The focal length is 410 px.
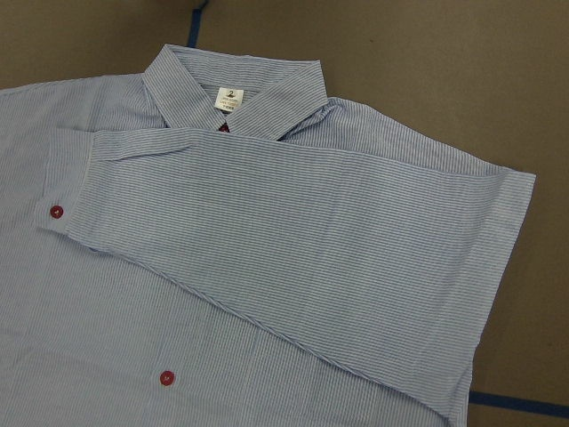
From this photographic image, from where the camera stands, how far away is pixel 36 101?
438 millimetres

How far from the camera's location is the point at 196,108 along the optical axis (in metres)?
0.418

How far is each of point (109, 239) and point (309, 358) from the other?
0.219 m

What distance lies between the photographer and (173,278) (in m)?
0.384

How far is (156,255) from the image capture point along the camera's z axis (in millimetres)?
390

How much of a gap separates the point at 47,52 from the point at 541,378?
1.900ft

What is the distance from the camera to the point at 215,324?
0.372m

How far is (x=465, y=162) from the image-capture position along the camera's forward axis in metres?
0.377

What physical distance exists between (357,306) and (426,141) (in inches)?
6.52

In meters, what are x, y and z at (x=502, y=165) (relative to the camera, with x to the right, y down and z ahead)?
(0.198, -0.042, 0.375)

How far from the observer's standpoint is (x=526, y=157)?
37.4 cm

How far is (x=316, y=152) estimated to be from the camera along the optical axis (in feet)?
1.290

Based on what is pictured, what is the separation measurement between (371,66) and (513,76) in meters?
0.134

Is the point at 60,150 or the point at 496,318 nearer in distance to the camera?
the point at 496,318

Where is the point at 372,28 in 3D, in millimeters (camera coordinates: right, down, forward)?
(88, -185, 414)

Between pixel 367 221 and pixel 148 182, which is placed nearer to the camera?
pixel 367 221

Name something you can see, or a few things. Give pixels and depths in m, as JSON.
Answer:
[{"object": "collar", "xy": [236, 80], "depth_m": 0.417}]

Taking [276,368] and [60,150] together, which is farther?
[60,150]
